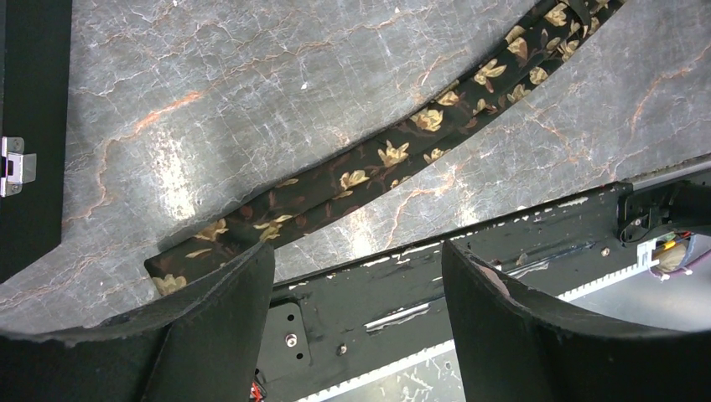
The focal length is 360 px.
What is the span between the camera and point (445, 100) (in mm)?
331

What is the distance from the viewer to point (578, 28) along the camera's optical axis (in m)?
0.357

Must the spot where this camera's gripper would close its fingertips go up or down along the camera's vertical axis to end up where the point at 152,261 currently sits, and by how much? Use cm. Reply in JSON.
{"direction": "down", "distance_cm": 2.6}

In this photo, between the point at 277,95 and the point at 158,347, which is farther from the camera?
the point at 277,95

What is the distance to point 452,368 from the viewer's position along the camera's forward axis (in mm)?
403

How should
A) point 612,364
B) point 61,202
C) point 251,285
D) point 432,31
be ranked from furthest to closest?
point 432,31, point 61,202, point 251,285, point 612,364

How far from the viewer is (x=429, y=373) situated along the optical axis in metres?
0.393

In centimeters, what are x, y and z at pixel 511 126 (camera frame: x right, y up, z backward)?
(15.5, 7.8, -37.5)

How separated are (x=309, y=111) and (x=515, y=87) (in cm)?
20.0

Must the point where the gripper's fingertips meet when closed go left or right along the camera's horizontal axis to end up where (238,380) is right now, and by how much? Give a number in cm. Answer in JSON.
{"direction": "left", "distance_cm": 3.3}

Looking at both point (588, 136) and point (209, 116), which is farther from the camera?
point (588, 136)

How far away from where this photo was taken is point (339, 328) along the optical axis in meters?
0.347

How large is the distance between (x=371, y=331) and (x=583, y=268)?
0.284 m

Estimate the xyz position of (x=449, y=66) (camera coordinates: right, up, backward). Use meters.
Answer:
(0.083, 0.127, -0.339)

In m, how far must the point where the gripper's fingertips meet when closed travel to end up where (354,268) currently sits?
0.199

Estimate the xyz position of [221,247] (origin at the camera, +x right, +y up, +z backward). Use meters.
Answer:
(-0.106, -0.035, -0.276)

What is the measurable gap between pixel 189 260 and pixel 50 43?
0.161 meters

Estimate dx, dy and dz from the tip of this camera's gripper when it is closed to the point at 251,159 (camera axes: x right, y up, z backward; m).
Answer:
(-0.088, 0.053, -0.145)

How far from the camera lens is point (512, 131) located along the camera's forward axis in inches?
14.84

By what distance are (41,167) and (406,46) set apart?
282mm

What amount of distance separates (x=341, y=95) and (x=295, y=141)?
0.055 metres

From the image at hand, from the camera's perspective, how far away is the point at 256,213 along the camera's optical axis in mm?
285

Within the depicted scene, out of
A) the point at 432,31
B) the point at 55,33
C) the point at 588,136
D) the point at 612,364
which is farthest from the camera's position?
the point at 588,136

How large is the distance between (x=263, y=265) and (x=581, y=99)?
0.414m

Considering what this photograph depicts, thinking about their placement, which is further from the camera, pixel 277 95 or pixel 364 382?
pixel 364 382

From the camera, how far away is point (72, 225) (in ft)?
0.856

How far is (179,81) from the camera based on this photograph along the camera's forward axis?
0.875 ft
